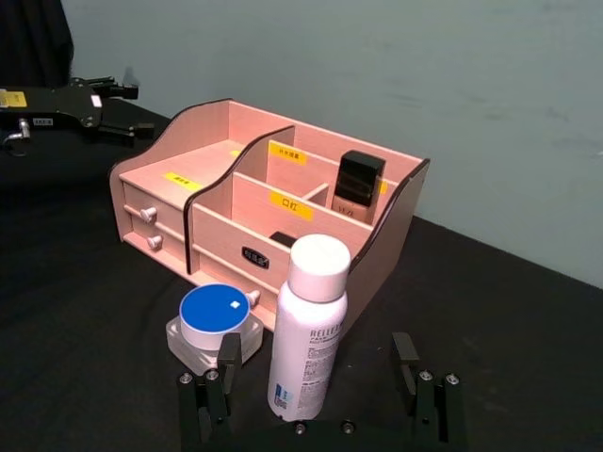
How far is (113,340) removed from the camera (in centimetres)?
31.5

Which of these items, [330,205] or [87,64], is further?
[87,64]

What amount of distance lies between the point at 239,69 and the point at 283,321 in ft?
1.862

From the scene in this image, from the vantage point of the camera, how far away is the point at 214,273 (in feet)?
1.249

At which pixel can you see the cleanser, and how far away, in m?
(309, 330), 0.216 m

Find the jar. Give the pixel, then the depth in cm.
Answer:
(211, 320), 27.6 cm

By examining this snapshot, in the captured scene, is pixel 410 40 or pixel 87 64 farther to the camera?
pixel 87 64

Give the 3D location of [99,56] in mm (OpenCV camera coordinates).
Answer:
(-481, -409, 886)

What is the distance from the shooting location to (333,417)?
0.922 feet

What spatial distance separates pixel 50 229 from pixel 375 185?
378 millimetres

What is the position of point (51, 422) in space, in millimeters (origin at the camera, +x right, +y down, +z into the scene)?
(-172, 136, 255)

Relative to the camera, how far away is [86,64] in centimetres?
92.9

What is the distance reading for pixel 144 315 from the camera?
1.116ft

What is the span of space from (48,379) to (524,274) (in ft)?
1.695

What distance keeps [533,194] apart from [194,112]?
0.446 metres

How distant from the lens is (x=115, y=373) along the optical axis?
290mm

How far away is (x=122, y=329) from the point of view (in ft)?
1.068

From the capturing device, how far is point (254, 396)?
0.290 metres
